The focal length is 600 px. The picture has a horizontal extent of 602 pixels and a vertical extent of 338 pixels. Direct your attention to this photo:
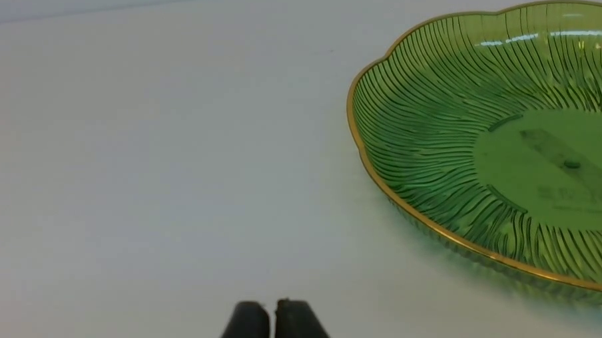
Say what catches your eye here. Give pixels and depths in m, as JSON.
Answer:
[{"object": "plate", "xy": [429, 115], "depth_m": 0.387}]

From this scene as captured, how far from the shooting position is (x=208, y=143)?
39.2 centimetres

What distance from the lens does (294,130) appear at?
15.71 inches

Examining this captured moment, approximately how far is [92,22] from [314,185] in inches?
12.30

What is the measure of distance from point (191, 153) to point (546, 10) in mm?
251

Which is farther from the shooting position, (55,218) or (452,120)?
(452,120)

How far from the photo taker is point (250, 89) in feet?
1.451

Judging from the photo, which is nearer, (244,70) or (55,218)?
(55,218)

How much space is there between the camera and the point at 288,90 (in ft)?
1.437

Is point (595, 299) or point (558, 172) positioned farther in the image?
point (558, 172)

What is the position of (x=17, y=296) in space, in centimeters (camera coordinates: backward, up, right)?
(-29.6, -6.5, -14.5)

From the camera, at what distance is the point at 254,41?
1.640 ft

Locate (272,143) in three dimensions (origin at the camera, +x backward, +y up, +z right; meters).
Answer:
(-0.388, 0.017, -0.018)

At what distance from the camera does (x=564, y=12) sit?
414 millimetres

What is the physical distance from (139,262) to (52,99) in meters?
0.197

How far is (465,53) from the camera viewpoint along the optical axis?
40.7 cm

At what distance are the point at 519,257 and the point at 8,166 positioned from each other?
0.312 m

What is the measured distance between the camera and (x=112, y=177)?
1.210 feet
